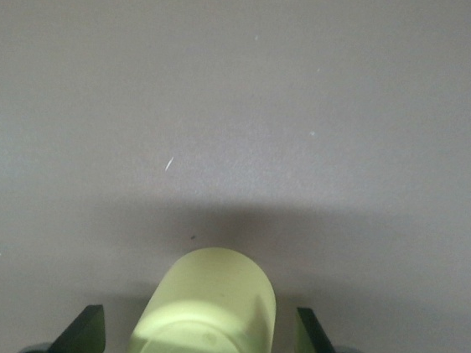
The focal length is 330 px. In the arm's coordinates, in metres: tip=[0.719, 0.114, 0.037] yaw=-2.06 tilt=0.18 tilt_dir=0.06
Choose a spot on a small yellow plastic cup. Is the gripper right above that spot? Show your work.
Small yellow plastic cup: pixel (202, 330)
Going straight down, the gripper lands at: (202, 315)
Offset right in the image: about 0.007 m
Offset up in the image: about 0.008 m (measured in the arm's xy plane; from this camera angle, the point appears below the landing spot)
Image right, in the arm's axes = (cos(yaw), sin(yaw)) = (cos(-2.06), sin(-2.06)) = (-0.470, -0.883)
Image up, in the arm's axes = (-sin(yaw), cos(yaw)) = (0.883, -0.470)
Move = offset right * image right + offset up * image up = 0.007 * (-0.470, -0.883) + 0.008 * (0.883, -0.470) = (0.004, -0.010) m
Target = tip + move = (0.719, 0.114) + (0.004, -0.010) = (0.723, 0.104) m
Length of the move = sqrt(0.004^2 + (-0.010)^2) = 0.011 m
Lined up (within 0.02 m)? 0.011 < 0.02, so yes
